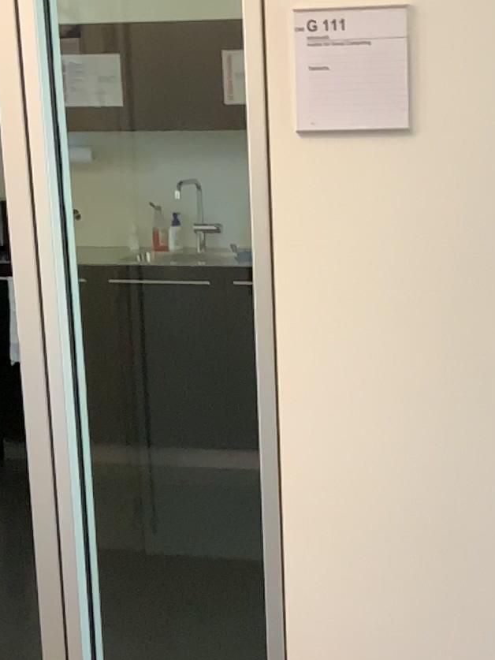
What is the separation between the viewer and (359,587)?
2.44 m

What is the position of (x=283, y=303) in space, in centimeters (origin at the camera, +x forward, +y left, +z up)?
(238, -7, 5)

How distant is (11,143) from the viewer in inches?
96.1

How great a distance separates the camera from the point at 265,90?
7.62 ft

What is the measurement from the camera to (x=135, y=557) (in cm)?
442

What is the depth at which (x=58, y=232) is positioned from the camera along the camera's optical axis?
8.17 ft

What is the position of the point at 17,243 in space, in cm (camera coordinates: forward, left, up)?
(250, 44, 17)

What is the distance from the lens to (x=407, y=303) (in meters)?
2.31

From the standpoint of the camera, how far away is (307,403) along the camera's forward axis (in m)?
2.41

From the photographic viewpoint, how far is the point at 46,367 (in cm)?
254

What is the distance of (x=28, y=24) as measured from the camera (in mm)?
2379
